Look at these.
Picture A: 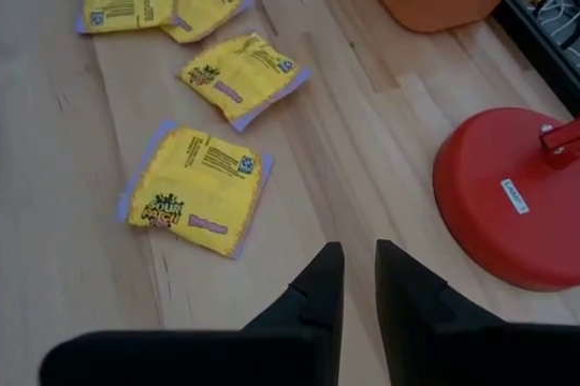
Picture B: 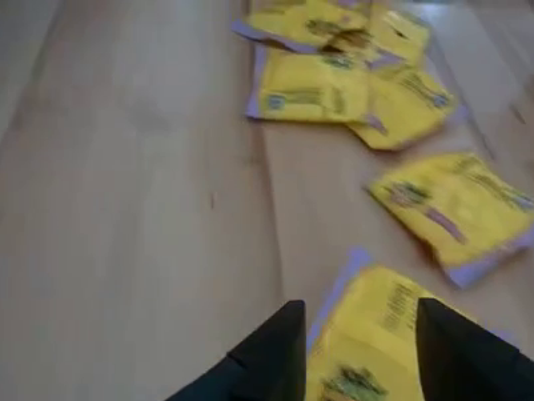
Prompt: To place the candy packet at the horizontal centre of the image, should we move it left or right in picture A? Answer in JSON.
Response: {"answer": "right"}

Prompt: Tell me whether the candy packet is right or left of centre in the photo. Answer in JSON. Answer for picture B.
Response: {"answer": "right"}

